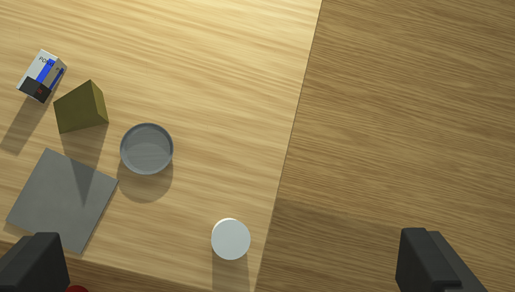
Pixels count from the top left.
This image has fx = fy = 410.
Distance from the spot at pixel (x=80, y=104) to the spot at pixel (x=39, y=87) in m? 0.057
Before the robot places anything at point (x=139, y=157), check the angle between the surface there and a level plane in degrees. 0
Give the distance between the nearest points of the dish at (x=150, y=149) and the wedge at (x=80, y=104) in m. 0.031
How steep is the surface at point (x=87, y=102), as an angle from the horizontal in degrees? 40
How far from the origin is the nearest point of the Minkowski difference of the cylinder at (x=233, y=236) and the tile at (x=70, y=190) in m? 0.141
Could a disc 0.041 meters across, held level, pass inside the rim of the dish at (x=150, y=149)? Yes.
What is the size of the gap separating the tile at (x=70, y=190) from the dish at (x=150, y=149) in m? 0.022
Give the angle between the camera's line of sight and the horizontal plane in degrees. 79
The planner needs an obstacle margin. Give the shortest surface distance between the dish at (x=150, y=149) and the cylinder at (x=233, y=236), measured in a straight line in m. 0.100
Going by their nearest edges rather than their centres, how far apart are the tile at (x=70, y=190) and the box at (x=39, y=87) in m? 0.060
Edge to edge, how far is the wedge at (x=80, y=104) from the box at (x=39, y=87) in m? 0.009
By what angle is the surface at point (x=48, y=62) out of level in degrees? 0
